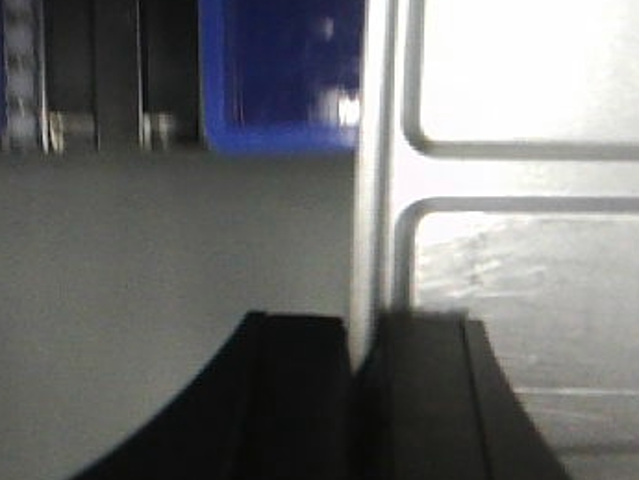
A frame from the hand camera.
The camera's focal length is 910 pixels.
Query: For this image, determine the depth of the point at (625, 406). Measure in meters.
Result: 0.144 m
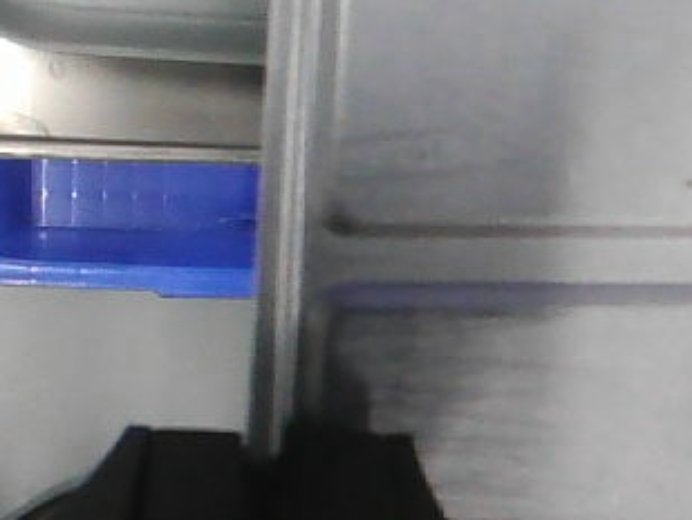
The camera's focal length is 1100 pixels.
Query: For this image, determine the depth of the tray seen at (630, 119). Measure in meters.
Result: 0.139 m
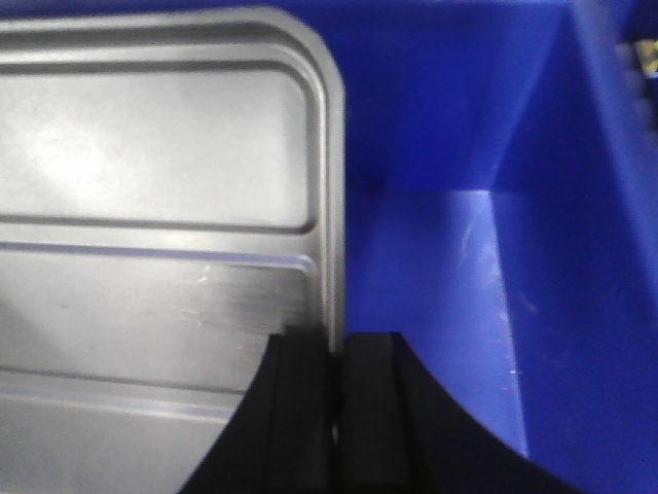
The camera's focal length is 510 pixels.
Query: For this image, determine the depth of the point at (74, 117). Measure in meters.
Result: 0.125 m
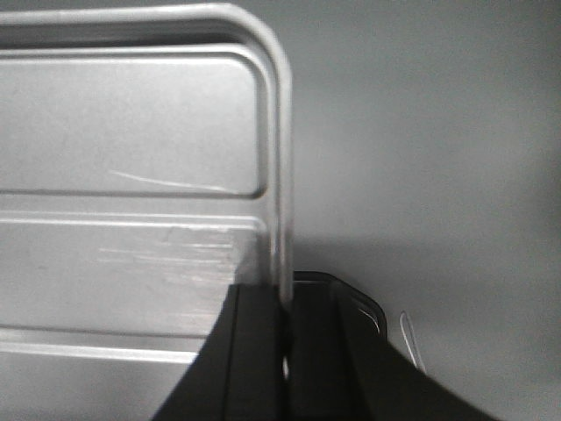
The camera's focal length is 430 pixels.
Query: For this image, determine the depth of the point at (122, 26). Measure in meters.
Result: 0.110 m
